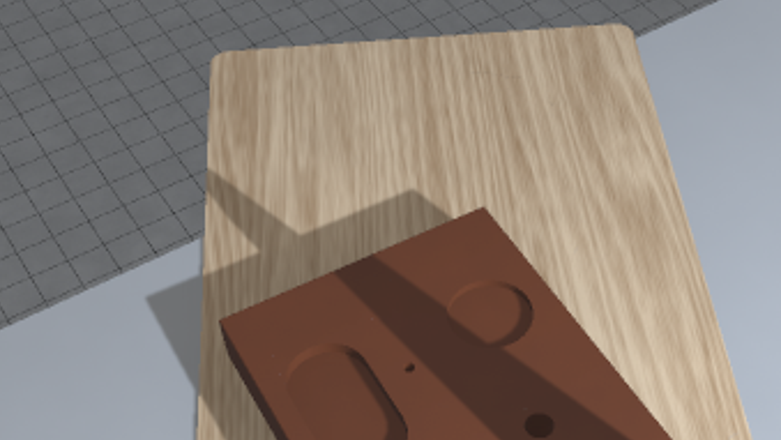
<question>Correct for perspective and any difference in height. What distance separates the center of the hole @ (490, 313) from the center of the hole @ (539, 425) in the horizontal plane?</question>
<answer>5.6 centimeters.</answer>
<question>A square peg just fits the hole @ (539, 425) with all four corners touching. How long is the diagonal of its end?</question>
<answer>1.1 centimeters.</answer>
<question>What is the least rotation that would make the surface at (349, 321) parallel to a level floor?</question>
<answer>0°.</answer>
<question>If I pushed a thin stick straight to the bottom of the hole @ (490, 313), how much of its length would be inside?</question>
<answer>0.4 centimeters.</answer>
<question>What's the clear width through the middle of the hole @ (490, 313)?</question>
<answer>3.5 centimeters.</answer>
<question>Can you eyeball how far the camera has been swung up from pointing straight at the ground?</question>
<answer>43°.</answer>
